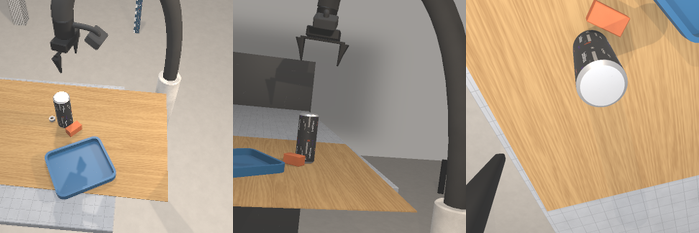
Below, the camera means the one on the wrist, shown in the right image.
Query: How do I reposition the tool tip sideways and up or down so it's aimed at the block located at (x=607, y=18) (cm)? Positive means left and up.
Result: -2.5, 0.5
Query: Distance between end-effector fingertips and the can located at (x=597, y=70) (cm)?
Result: 13.8
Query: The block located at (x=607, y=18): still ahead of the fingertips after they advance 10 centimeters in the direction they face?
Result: Yes
